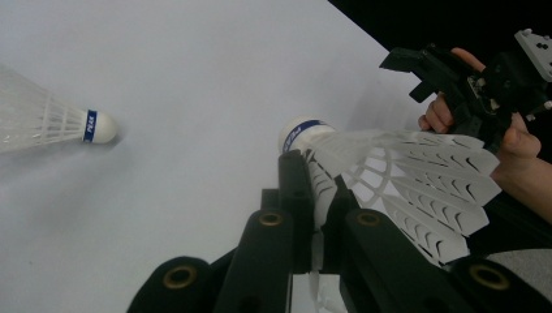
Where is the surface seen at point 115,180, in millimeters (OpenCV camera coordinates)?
(-131, 19, 229)

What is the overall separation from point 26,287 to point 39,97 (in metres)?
0.13

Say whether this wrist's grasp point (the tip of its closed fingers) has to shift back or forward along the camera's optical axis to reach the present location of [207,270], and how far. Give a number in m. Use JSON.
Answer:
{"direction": "back", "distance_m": 0.055}

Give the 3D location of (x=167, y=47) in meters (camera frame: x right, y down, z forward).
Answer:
(-0.117, -0.117, 0.301)

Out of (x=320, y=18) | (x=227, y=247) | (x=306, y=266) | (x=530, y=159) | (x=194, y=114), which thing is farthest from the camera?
(x=320, y=18)

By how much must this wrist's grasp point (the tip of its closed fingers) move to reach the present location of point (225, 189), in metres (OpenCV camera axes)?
(-0.057, 0.023, 0.150)

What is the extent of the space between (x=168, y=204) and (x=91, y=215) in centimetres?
5.5

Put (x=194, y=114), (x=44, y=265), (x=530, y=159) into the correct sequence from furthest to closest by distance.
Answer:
(x=530, y=159), (x=194, y=114), (x=44, y=265)

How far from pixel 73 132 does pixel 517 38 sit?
1.289 feet

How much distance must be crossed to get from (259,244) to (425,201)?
9.4 cm

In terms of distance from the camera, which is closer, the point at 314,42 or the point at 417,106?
the point at 314,42

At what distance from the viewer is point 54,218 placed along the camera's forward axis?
0.666 feet

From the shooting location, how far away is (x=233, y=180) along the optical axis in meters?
0.27

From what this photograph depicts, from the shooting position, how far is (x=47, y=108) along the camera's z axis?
19.4cm

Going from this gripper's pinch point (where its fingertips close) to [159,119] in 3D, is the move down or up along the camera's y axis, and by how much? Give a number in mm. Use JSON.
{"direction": "up", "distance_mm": 43}

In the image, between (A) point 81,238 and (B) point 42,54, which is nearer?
(A) point 81,238

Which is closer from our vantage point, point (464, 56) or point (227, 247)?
point (227, 247)

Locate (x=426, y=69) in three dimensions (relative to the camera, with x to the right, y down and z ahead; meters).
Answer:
(0.160, -0.093, 0.300)

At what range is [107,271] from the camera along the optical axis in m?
0.20

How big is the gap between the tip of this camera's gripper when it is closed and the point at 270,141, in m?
0.19

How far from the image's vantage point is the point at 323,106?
358mm

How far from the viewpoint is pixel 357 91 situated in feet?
1.29

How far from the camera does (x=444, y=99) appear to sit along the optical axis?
1.001 feet

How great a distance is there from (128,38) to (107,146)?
0.404 feet

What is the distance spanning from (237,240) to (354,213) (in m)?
0.19

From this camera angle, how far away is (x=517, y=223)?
0.40 metres

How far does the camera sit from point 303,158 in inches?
4.35
